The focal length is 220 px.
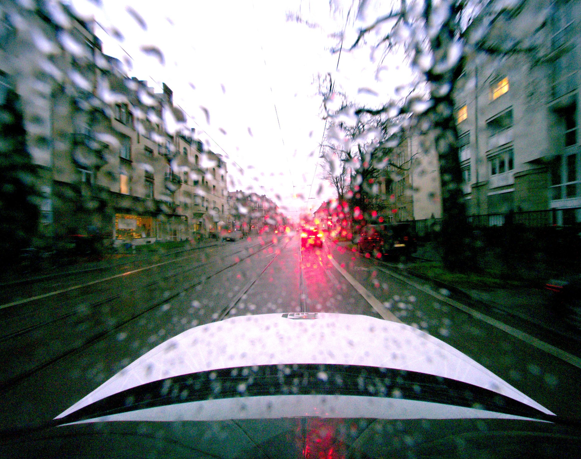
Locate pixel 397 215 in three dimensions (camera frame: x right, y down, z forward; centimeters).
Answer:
(1631, -209, 3334)

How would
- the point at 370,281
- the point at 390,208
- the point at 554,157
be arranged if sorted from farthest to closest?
the point at 390,208, the point at 554,157, the point at 370,281

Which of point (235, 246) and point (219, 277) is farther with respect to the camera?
point (235, 246)

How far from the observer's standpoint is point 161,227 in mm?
29010

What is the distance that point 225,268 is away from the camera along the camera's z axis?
9063 mm

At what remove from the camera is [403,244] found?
1091 centimetres

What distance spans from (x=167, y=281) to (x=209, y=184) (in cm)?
3930

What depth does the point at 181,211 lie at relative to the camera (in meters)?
32.6

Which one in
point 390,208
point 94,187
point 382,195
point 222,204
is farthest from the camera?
point 222,204

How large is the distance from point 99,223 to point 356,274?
22.2 m

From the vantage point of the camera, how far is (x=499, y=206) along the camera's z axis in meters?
16.2

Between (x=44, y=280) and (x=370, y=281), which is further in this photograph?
(x=44, y=280)

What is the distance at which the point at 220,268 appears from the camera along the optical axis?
29.5 feet

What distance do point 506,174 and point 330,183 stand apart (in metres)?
17.0

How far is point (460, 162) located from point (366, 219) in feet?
75.6

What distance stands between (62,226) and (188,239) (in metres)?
18.2

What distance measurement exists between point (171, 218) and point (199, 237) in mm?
4224

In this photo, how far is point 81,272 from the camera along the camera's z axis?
958 cm

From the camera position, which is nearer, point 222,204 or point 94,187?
point 94,187

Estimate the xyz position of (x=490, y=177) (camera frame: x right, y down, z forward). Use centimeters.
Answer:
(1570, -404, 1699)

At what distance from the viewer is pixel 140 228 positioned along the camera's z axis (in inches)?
1153

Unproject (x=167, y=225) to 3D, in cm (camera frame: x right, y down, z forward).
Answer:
(-1584, -52, 2928)

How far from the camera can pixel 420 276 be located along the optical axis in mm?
7207
